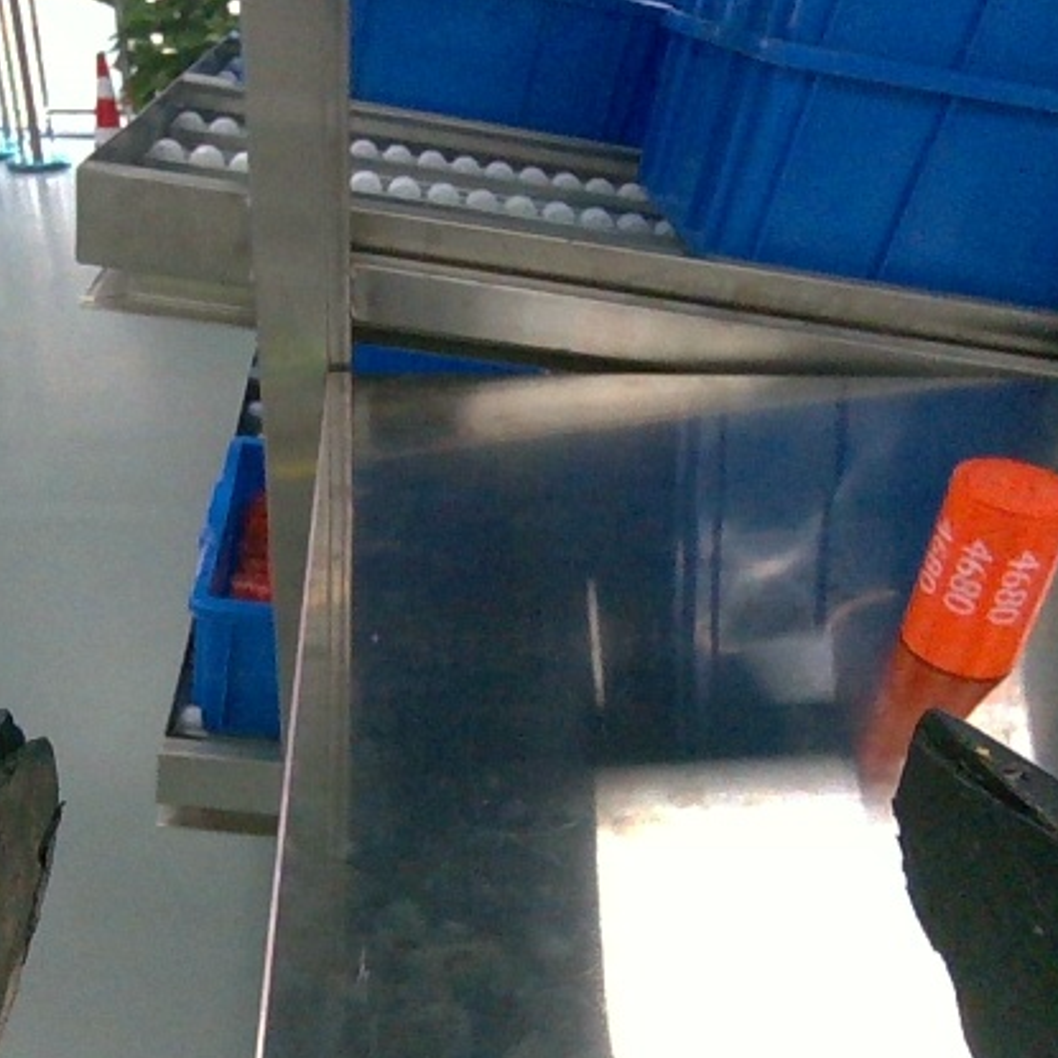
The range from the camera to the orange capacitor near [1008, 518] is 40.3 centimeters.
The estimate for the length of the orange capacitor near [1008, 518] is 9.4 centimeters.
